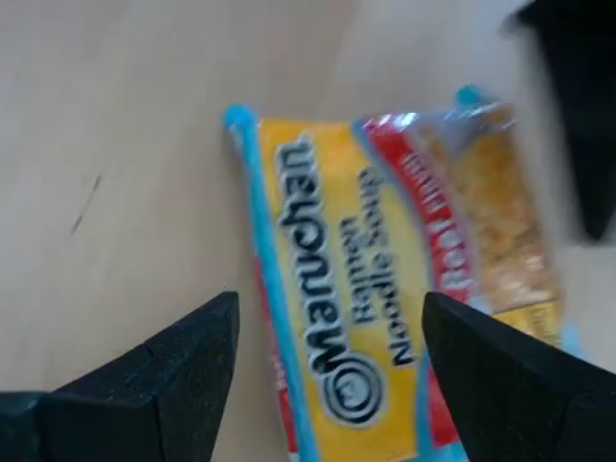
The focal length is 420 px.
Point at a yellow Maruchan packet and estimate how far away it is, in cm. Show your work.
Position in the image: (394, 217)
Edges: (262, 299), (545, 246)
Span in pixels = √((545 - 262)² + (299 - 246)²) = 288 px
Physical span ≈ 11.5 cm
Depth = focal length × physical span / span in pixels = 420 × 11.5 / 288 = 16.8 cm
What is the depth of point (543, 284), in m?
0.162
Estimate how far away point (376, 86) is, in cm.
20.3
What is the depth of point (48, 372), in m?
0.140
